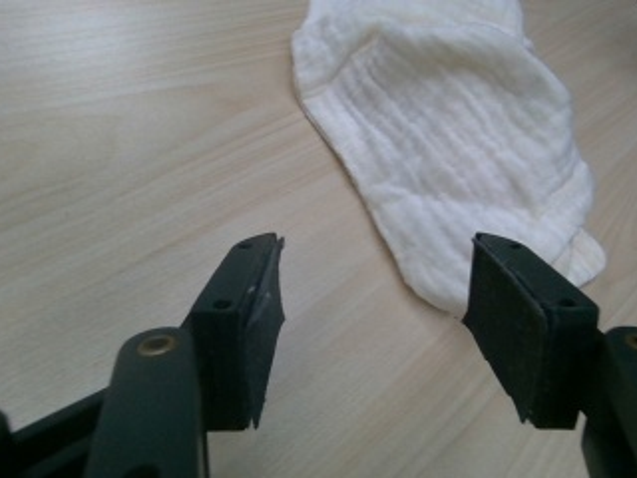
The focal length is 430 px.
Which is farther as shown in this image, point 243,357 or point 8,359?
point 8,359

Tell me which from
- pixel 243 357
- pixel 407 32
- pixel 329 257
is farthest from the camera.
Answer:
pixel 407 32

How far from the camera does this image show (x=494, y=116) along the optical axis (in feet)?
0.64

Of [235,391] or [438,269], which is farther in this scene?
[438,269]

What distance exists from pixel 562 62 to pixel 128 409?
0.37m

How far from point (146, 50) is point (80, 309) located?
128mm

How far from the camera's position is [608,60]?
0.35 metres

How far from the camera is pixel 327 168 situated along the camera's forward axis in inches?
7.67

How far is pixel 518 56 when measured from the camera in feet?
0.61

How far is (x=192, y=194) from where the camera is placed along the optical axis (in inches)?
6.60

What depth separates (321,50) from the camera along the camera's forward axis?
220mm

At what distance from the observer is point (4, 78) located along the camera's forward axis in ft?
0.56

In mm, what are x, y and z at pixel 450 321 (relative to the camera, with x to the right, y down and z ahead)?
(53, 33, 171)

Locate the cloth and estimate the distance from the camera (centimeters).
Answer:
[450, 140], 19.8 centimeters

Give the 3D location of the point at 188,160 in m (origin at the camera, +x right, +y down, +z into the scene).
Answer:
(-0.052, -0.032, 0.176)

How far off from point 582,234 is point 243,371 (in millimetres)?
205

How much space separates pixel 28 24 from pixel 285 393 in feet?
0.62

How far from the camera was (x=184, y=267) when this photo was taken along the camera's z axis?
15.2 cm
